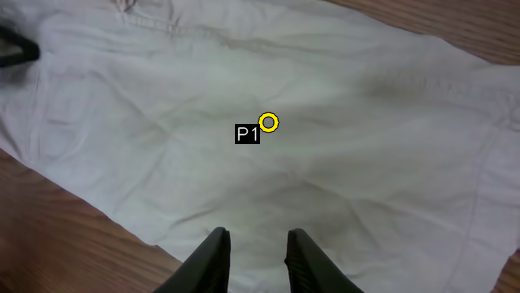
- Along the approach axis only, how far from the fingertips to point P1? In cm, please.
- around 16.7cm
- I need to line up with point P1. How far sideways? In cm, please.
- 0.9cm to the right
